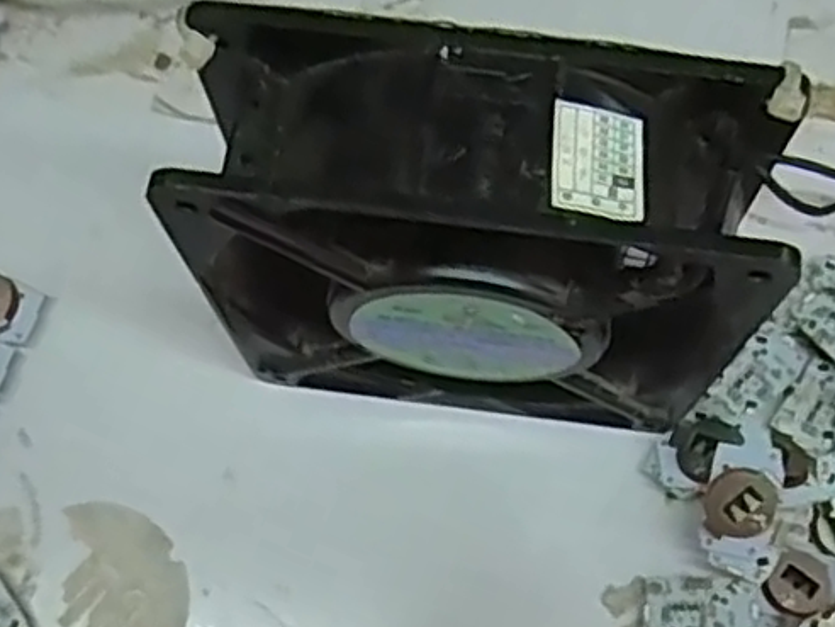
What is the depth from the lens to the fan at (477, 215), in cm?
23.7
